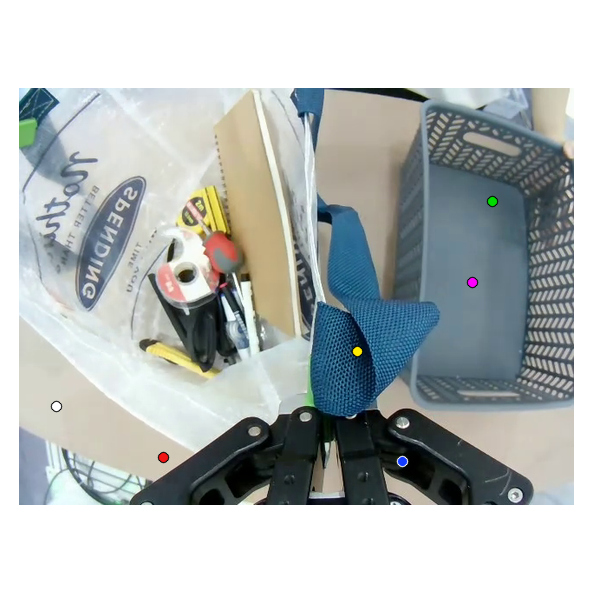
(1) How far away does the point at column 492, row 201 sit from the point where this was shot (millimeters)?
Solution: 375 mm
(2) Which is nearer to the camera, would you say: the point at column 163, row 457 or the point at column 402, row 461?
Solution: The point at column 402, row 461
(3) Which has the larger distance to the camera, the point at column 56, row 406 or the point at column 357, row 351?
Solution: The point at column 56, row 406
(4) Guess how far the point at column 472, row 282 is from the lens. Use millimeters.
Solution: 370 mm
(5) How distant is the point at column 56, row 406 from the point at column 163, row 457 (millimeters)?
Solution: 203 mm
